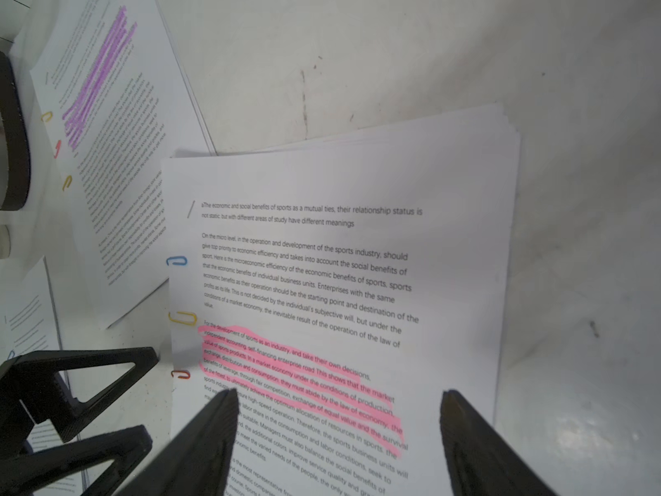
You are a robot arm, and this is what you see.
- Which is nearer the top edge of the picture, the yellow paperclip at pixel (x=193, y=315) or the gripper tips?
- The yellow paperclip at pixel (x=193, y=315).
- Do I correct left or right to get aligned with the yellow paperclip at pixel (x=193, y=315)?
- Left.
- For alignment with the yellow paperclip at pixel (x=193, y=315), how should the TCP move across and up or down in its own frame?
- 110 millimeters left, 49 millimeters down.
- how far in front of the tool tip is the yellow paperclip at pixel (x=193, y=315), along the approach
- ~102 millimeters.
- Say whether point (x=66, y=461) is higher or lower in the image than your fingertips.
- Lower.
